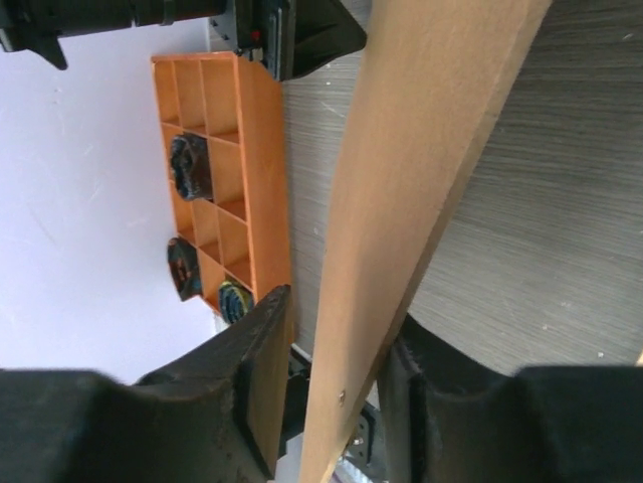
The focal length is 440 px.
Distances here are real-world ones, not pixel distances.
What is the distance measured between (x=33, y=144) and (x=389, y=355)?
23.67 inches

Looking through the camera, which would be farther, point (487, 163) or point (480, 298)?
point (480, 298)

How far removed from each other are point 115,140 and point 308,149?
1.056ft

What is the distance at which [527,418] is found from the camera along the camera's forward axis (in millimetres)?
38

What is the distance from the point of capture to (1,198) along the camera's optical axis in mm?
547

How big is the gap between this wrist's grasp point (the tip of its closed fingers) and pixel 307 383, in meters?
0.40

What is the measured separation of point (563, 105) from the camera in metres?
0.23

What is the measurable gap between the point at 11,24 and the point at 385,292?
0.22 m

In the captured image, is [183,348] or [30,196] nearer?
[30,196]

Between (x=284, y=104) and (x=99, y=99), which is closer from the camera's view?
(x=284, y=104)

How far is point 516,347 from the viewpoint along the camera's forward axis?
0.29m

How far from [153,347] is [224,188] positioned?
356mm

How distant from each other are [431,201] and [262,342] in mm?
49

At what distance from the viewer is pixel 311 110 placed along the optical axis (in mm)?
415

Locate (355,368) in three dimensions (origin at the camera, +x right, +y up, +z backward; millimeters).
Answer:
(10, -37, -127)

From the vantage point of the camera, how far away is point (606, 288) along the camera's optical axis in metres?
0.23

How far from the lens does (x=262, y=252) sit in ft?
1.61

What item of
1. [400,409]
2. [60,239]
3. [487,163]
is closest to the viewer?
[400,409]

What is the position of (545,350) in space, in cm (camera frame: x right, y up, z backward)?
(14.6, -7.1, -27.5)

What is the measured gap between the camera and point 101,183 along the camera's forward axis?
24.07 inches

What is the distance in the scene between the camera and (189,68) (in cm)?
52.9

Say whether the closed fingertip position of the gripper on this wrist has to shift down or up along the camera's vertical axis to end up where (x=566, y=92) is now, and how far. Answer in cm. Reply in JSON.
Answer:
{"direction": "up", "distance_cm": 10.1}

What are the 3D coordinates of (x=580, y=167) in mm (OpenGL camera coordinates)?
(142, 41, -232)

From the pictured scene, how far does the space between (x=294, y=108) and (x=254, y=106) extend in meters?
0.04

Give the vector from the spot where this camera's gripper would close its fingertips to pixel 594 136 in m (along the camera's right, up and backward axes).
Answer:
(0.141, 0.076, -0.074)

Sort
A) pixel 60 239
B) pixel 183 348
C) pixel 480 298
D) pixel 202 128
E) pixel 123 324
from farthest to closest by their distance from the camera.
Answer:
1. pixel 183 348
2. pixel 123 324
3. pixel 60 239
4. pixel 202 128
5. pixel 480 298

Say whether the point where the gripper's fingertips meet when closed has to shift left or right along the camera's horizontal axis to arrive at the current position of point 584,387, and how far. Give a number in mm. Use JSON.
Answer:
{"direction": "right", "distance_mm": 17}
